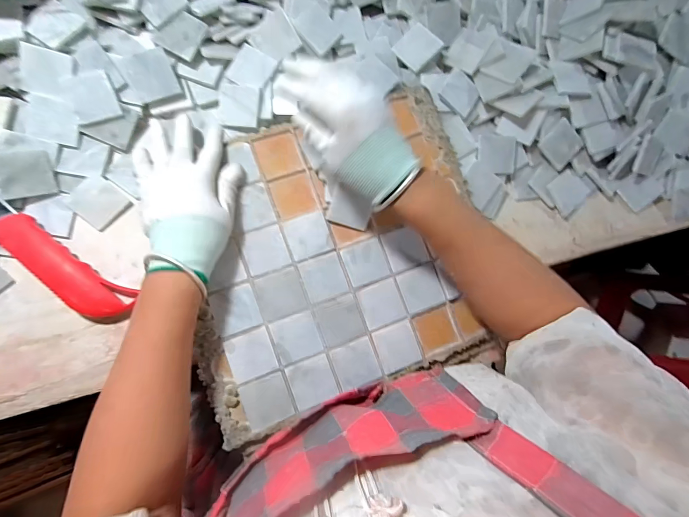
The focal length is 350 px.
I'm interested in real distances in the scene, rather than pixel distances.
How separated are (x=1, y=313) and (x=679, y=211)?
2.876 ft

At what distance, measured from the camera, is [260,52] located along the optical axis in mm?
426

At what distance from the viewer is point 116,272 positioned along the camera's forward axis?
1.303 feet

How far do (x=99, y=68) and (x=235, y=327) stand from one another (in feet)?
1.064

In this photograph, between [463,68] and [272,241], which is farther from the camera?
[463,68]

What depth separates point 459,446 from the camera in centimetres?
22.5

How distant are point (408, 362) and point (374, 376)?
4.1 cm

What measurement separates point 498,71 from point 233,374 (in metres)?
0.479

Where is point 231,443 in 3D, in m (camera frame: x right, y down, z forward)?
(-0.117, 0.191, 0.357)

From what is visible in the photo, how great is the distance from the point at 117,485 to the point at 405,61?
0.530 metres

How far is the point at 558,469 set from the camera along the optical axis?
0.190 metres

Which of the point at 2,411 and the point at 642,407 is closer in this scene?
the point at 642,407

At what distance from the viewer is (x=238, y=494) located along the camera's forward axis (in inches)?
9.87

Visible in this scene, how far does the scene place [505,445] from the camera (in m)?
0.213

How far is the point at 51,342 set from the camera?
373 mm

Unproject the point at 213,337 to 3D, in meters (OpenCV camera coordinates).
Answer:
(-0.139, 0.084, 0.370)

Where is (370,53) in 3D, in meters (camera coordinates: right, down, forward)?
(0.033, -0.257, 0.436)

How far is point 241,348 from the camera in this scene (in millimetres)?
373

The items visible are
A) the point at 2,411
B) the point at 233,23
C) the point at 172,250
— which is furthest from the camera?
the point at 233,23

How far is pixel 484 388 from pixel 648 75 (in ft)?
1.539

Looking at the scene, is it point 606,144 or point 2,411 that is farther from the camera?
point 606,144

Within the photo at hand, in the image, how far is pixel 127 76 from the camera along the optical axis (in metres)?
0.395

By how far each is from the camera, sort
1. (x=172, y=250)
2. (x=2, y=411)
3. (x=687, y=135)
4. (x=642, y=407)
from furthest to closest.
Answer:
(x=687, y=135)
(x=2, y=411)
(x=172, y=250)
(x=642, y=407)
